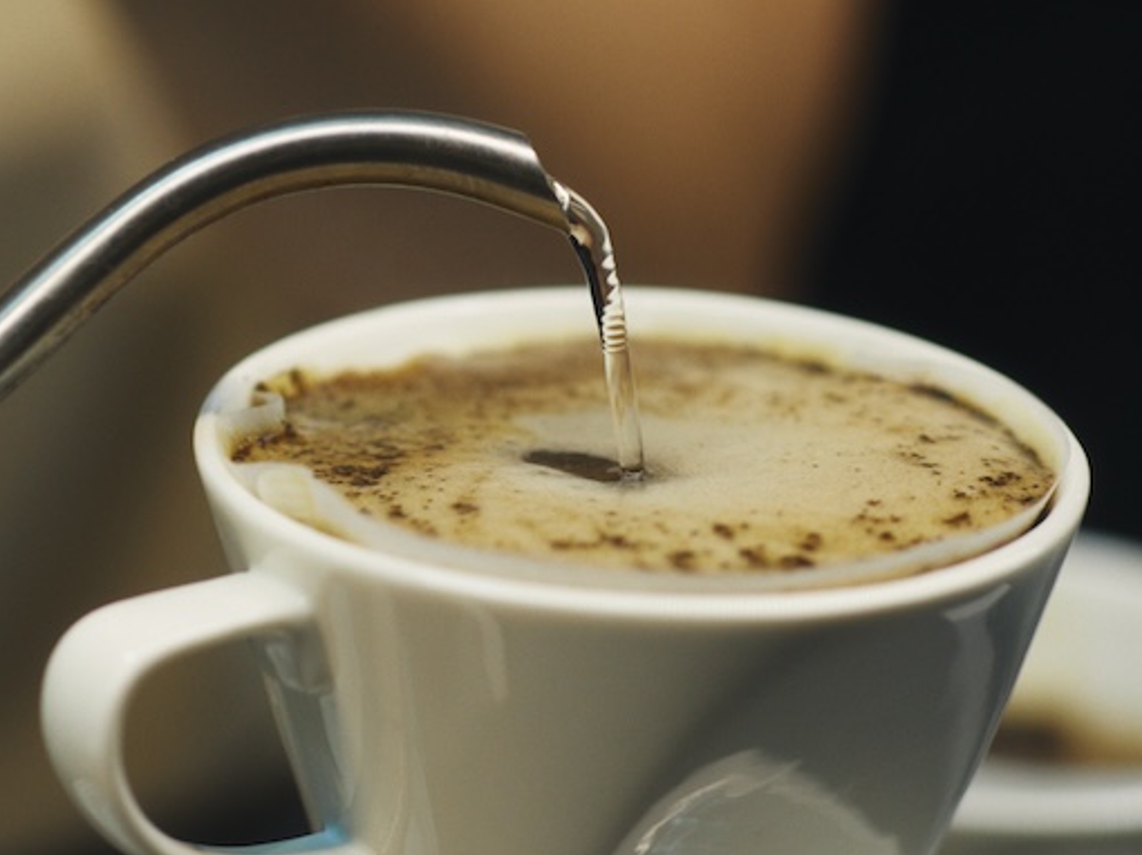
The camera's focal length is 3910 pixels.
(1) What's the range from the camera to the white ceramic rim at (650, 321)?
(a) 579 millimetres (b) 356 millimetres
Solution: a
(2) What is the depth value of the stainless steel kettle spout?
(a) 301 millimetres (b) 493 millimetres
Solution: b
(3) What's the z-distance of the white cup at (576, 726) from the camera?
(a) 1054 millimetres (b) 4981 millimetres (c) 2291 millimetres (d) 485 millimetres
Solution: d
